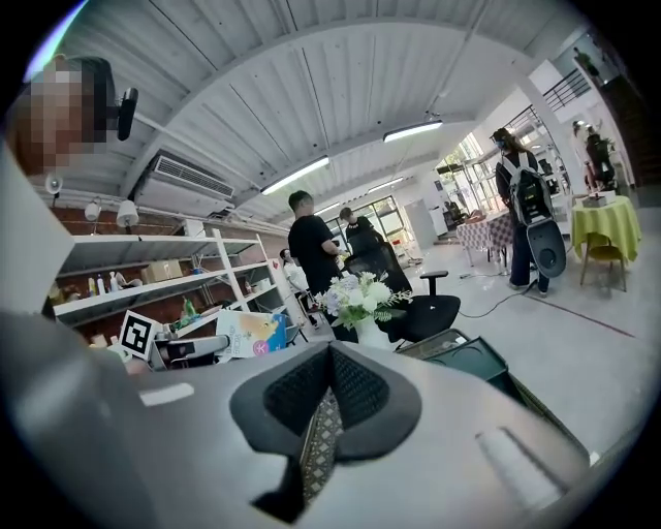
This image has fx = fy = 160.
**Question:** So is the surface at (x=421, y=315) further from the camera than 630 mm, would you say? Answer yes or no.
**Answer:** yes

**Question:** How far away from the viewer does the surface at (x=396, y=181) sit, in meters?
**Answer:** 4.223 m

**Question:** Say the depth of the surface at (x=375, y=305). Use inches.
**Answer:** 14.7 in

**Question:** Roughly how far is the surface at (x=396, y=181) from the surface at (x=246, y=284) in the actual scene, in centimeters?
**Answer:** 477.8 cm

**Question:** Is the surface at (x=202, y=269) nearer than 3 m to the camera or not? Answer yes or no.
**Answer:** yes

